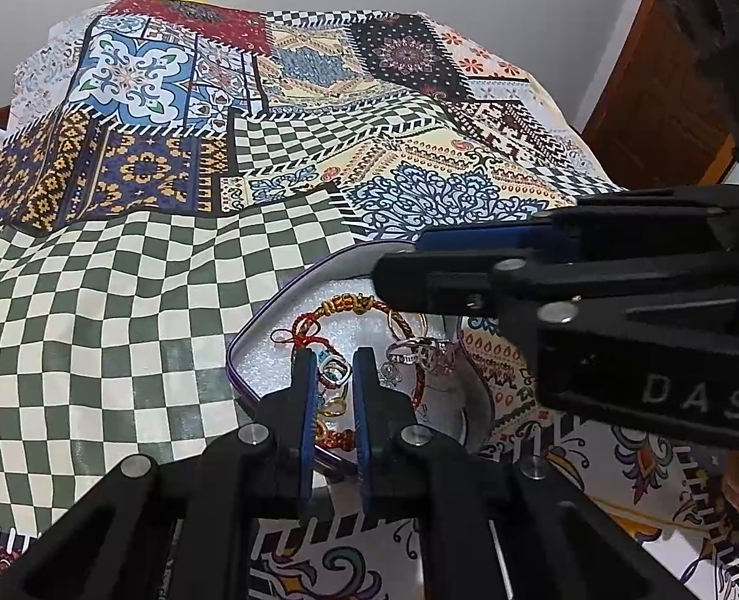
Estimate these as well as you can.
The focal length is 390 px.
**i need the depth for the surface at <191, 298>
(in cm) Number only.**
16.7

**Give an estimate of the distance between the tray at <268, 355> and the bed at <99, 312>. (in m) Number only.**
0.091

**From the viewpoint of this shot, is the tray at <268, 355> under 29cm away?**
Yes

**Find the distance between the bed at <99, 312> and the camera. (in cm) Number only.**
14.9

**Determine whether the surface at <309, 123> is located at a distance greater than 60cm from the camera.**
No

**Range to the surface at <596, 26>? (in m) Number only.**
1.309

